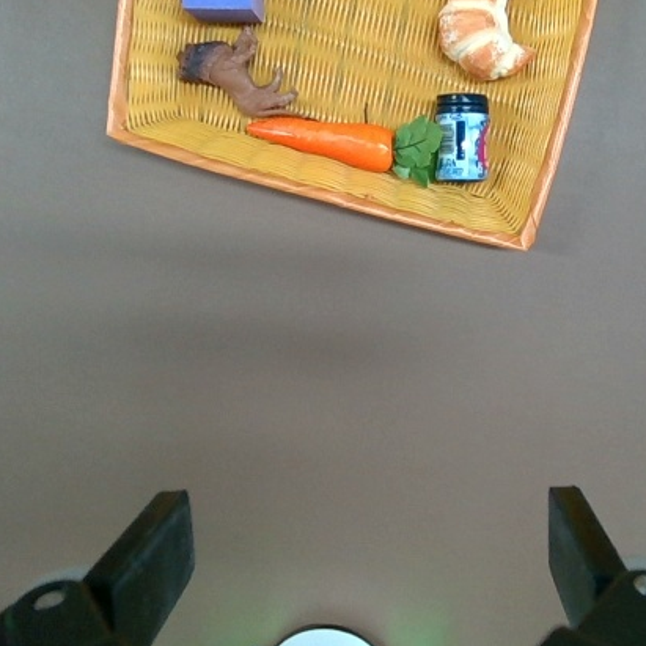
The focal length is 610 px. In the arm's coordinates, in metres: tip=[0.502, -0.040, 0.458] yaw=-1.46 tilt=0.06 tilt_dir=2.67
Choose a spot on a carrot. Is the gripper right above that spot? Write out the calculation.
Carrot: pixel (365, 146)
Going straight down, the gripper lands at: (412, 260)
Gap right in the image ≈ -0.040 m
Gap up in the image ≈ 0.111 m
Image right, in the arm's axes = (cos(yaw), sin(yaw)) = (cos(-1.46), sin(-1.46)) = (0.111, -0.994)
Image up, in the arm's axes = (-sin(yaw), cos(yaw)) = (0.994, 0.111)
Move = gap right · image right + gap up · image up = -0.040 · (0.111, -0.994) + 0.111 · (0.994, 0.111) = (0.106, 0.052) m
Target = tip + move = (0.502, -0.040) + (0.106, 0.052) = (0.608, 0.012) m
Distance to move = √(0.106² + 0.052²) = 0.118 m
Lined up (within 0.02 m)? 0.118 ≥ 0.02, so no
